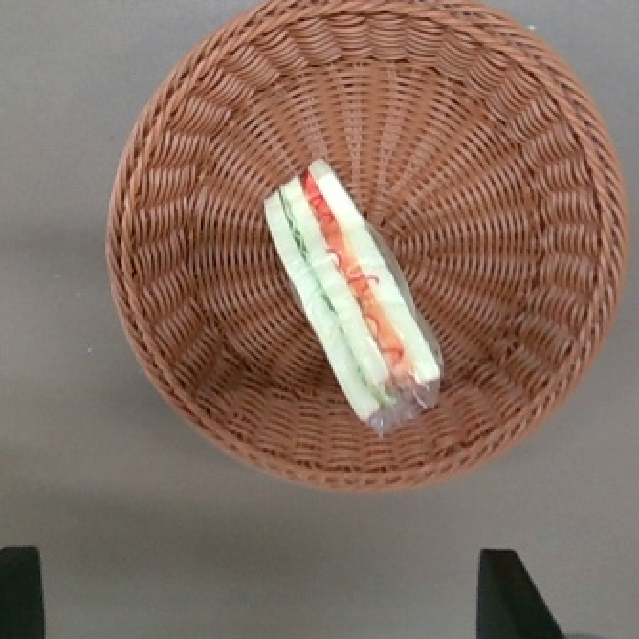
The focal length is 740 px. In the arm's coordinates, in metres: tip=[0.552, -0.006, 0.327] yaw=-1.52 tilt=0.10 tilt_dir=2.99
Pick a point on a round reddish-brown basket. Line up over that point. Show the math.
Round reddish-brown basket: at (507, 140)
Spot straight below the gripper: (303, 301)
Offset right in the image ~ 0.121 m
Offset up in the image ~ 0.080 m
Image right, in the arm's axes = (cos(yaw), sin(yaw)) = (cos(-1.52), sin(-1.52)) = (0.051, -0.999)
Image up, in the arm's axes = (-sin(yaw), cos(yaw)) = (0.999, 0.051)
Move = offset right * image right + offset up * image up = 0.121 * (0.051, -0.999) + 0.080 * (0.999, 0.051) = (0.086, -0.117) m
Goal = tip + move = (0.552, -0.006) + (0.086, -0.117) = (0.638, -0.123) m
Distance to move = sqrt(0.086**2 + (-0.117)**2) = 0.145 m
Lined up already (within 0.02 m)? 0.145 >= 0.02, so no
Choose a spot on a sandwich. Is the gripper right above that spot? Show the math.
Sandwich: at (349, 314)
Spot straight below the gripper: (303, 301)
Offset right in the image ~ 0.024 m
Offset up in the image ~ -0.003 m
Image right, in the arm's axes = (cos(yaw), sin(yaw)) = (cos(-1.52), sin(-1.52)) = (0.051, -0.999)
Image up, in the arm's axes = (-sin(yaw), cos(yaw)) = (0.999, 0.051)
Move = offset right * image right + offset up * image up = 0.024 * (0.051, -0.999) + (-0.003) * (0.999, 0.051) = (-0.002, -0.024) m
Goal = tip + move = (0.552, -0.006) + (-0.002, -0.024) = (0.550, -0.030) m
Distance to move = sqrt((-0.002)**2 + (-0.024)**2) = 0.024 m
Lined up (within 0.02 m)? 0.024 >= 0.02, so no
